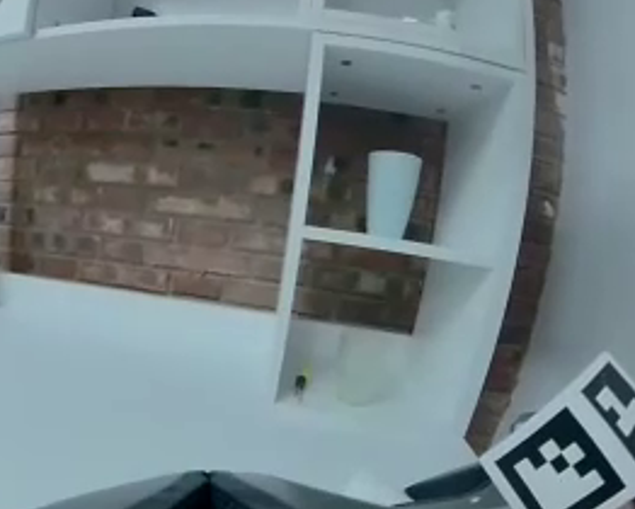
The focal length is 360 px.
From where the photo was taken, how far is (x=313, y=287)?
2.582 feet

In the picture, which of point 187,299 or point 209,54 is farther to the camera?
point 187,299

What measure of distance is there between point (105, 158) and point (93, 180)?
5.8cm

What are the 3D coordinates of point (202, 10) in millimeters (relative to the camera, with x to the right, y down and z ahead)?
(-201, -493, 648)

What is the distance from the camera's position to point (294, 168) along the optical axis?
2.495 feet

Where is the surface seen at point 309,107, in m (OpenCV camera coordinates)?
(-0.005, -0.180, 0.447)

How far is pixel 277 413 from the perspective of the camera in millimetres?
472

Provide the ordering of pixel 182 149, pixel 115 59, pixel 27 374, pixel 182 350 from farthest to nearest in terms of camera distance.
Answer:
1. pixel 182 149
2. pixel 182 350
3. pixel 115 59
4. pixel 27 374

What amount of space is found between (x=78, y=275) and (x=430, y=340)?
2.507ft

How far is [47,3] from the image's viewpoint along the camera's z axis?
1.364 feet

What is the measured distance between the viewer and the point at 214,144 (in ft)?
2.43

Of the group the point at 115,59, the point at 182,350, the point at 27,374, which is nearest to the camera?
the point at 27,374

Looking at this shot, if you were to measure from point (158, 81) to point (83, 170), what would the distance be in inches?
11.07

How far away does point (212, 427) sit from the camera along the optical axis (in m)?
0.41

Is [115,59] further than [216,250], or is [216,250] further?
[216,250]

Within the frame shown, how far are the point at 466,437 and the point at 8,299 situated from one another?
3.835 ft

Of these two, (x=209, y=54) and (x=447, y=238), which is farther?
(x=447, y=238)

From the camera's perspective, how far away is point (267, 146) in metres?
0.75

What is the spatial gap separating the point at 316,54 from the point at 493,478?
1.505ft

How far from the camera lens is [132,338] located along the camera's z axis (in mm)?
636

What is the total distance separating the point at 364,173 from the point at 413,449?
0.53 metres

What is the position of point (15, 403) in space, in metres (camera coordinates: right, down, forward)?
(-0.368, 0.184, 0.329)

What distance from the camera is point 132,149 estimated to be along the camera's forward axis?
72.2 cm
